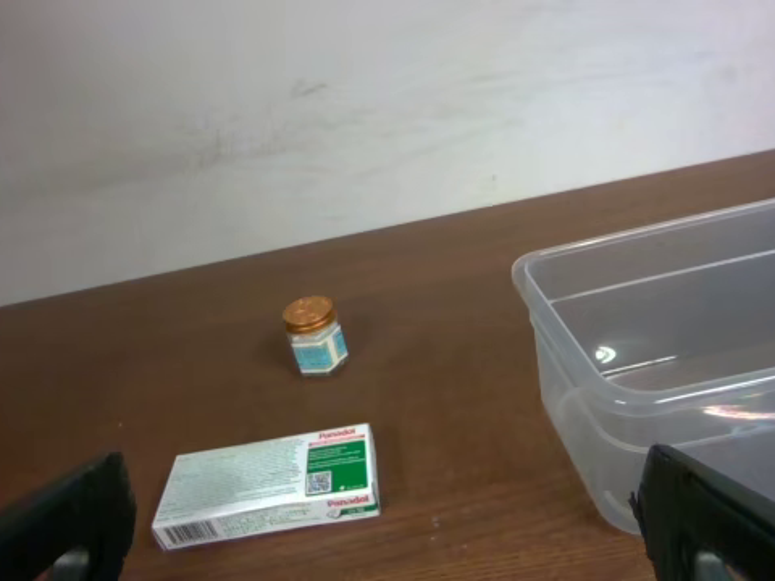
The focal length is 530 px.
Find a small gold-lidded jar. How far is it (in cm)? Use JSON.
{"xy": [312, 323], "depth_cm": 38.7}
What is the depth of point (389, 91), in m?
0.565
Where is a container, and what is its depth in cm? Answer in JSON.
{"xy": [717, 317], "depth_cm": 32.1}
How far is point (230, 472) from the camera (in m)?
0.302
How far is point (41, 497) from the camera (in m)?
0.074
